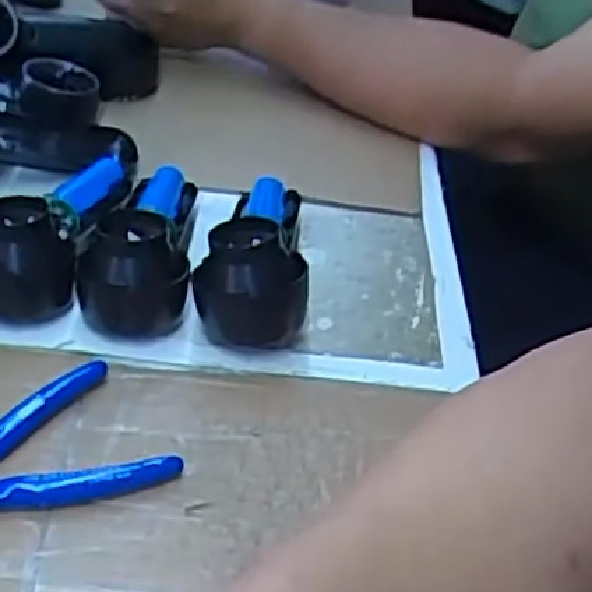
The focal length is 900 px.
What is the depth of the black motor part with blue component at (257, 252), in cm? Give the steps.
Edge pixels: (263, 175), (263, 349)
Physical span ≈ 9.9 cm
Span in pixels = 349 - 175 = 174 px
Depth = focal length * physical span / span in pixels = 900 * 9.9 / 174 = 51.2 cm
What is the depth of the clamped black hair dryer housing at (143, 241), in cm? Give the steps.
Edge pixels: (164, 165), (150, 339)
Physical span ≈ 10.1 cm
Span in pixels = sqrt((164 - 150)^2 + (339 - 165)^2) = 175 px
Depth = focal length * physical span / span in pixels = 900 * 10.1 / 175 = 51.9 cm
